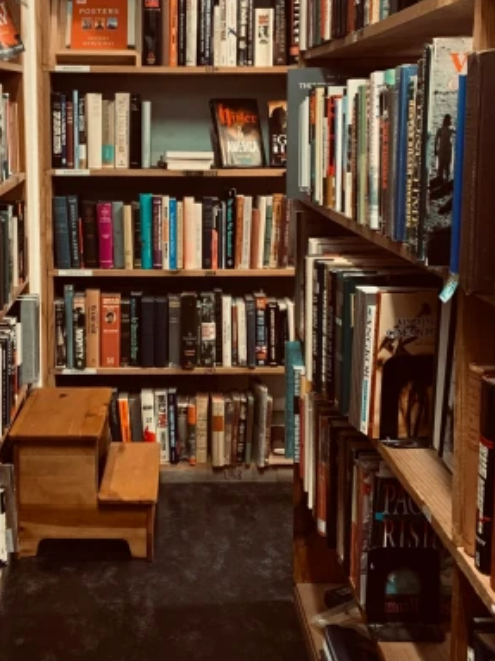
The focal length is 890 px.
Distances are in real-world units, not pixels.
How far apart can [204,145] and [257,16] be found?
57 cm

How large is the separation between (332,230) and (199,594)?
109cm

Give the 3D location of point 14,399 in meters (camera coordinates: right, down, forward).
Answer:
(-0.72, 0.21, 2.72)

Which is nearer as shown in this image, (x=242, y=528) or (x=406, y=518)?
(x=406, y=518)

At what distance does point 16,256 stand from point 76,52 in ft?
2.86

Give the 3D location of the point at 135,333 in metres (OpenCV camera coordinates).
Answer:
(-0.41, 0.01, 3.27)

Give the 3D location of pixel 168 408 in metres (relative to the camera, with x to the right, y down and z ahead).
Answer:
(-0.30, 0.29, 3.36)

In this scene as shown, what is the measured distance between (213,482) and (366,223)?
1938 millimetres

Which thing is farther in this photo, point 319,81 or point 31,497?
point 31,497

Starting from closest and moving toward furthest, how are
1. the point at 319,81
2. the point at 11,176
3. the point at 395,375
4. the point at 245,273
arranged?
the point at 395,375
the point at 319,81
the point at 11,176
the point at 245,273

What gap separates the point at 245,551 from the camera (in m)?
2.87

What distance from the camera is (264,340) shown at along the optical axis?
333 cm

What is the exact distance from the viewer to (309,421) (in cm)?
226

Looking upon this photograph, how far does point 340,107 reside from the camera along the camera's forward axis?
181 cm

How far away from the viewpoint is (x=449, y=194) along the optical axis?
4.04ft

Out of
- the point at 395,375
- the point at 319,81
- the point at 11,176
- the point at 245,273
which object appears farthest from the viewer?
the point at 245,273

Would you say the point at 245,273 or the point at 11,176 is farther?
the point at 245,273

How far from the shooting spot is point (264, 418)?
3373mm

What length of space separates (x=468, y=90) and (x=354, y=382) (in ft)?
2.51

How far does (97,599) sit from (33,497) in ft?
1.21

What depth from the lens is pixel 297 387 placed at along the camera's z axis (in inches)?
93.7

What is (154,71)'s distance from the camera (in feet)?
10.2

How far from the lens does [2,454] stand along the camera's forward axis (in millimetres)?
2759
